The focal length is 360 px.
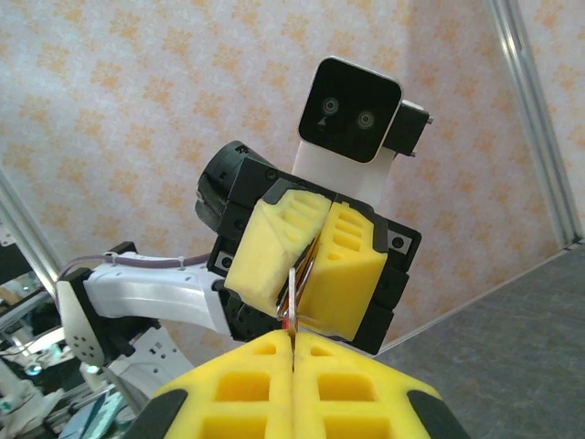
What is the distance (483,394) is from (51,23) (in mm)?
945

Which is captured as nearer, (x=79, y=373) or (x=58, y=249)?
(x=58, y=249)

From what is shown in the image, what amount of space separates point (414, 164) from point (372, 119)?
0.63 meters

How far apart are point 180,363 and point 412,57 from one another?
2.266 feet

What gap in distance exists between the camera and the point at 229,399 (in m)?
0.07

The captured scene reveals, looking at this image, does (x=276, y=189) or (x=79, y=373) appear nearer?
(x=276, y=189)

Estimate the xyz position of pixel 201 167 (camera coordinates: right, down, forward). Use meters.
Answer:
(-0.185, -0.095, 0.700)

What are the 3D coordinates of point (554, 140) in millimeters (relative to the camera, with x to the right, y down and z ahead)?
(554, -163, 759)

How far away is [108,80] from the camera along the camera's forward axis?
0.65 m

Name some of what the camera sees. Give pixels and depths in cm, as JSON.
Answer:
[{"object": "thin silvery key", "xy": [291, 296], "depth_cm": 9.9}]

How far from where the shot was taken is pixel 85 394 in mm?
1108

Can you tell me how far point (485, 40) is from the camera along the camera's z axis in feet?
2.40

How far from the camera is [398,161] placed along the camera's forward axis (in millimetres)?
752

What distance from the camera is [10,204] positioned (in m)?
0.66

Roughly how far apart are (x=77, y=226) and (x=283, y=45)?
0.53 meters

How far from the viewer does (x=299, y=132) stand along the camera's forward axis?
178 mm

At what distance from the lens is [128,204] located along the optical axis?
2.273 feet

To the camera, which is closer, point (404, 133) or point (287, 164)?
point (404, 133)
